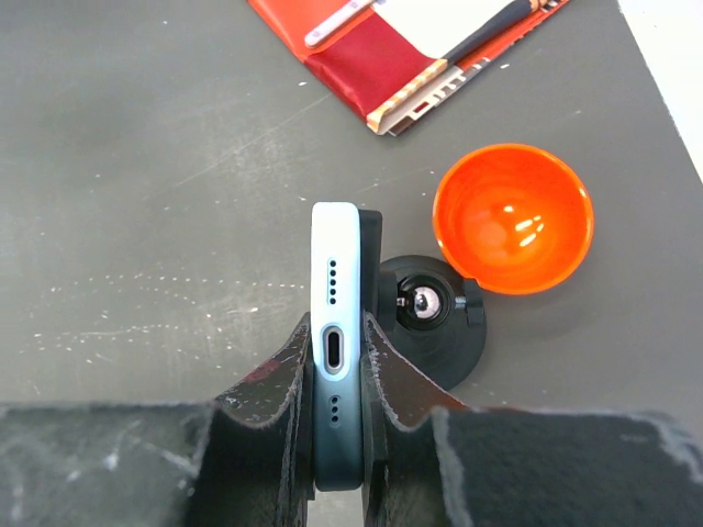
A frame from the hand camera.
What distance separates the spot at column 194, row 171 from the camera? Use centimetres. 39.4
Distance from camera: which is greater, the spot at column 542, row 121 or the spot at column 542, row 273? spot at column 542, row 121
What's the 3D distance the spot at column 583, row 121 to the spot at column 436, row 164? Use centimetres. 13.5
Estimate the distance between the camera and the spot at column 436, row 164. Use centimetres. 37.8
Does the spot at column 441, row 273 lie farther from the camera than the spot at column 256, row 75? No
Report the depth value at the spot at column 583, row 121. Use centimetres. 37.5
